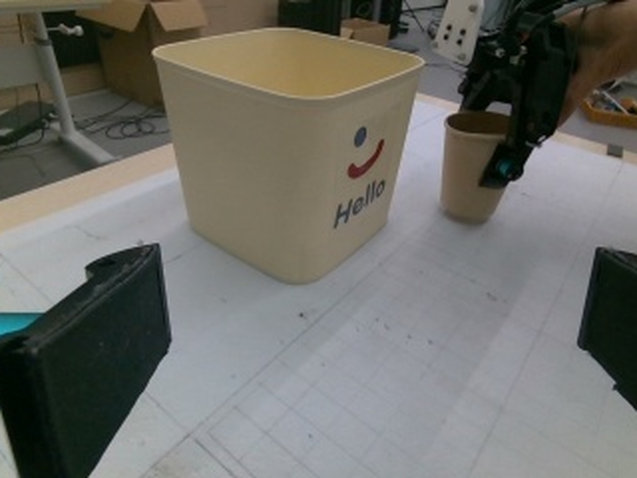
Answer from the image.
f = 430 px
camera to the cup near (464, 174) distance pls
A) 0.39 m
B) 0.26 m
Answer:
A
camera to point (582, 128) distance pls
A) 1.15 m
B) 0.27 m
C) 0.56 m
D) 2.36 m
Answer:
D
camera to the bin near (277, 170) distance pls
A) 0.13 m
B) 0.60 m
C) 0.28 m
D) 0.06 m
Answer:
C
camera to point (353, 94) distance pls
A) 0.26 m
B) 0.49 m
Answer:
A
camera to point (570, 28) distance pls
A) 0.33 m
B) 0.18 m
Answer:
A
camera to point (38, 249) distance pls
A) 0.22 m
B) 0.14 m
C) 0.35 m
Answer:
C
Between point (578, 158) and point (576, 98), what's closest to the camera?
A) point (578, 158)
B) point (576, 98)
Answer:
B
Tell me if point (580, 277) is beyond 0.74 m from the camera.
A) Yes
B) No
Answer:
B
